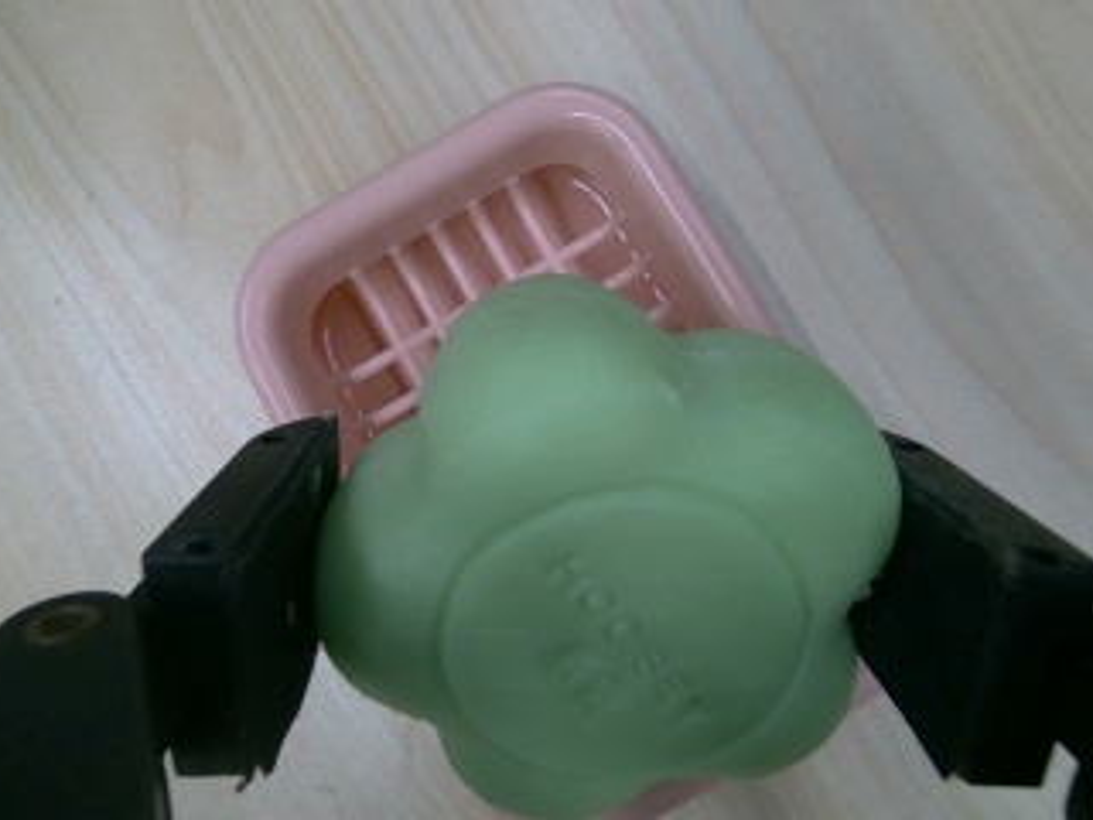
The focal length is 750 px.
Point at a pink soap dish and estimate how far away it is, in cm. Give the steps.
Position in the image: (295, 292)
Edge pixels: (239, 337), (690, 200)
Apparent span = √((690 - 239)² + (337 - 200)²) = 471 px
True span ≈ 8.5 cm
Distance from the camera = focal length × true span / apparent span = 750 × 8.5 / 471 = 13.5 cm
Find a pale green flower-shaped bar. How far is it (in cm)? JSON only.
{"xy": [609, 572], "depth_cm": 7.1}
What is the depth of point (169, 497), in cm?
16.8
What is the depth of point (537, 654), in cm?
7.4
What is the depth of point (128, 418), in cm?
16.9
